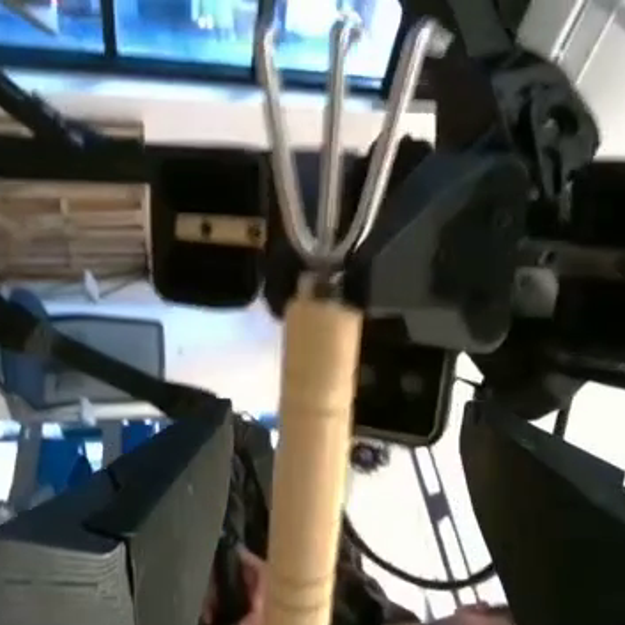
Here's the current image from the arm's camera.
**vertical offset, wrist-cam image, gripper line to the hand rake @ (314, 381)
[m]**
0.001 m up

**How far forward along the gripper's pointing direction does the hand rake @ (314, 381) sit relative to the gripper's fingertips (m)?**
0.016 m

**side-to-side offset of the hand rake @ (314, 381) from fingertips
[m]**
0.005 m left

